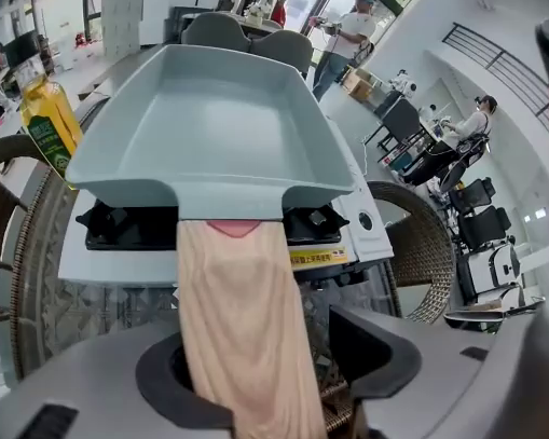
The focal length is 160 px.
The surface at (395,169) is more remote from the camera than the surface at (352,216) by 1.9 m.
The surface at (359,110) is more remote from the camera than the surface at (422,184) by 0.4 m.
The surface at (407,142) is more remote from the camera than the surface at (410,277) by 1.2 m.
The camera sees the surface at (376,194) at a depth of 0.6 m.
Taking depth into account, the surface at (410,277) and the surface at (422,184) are 3.1 m apart.
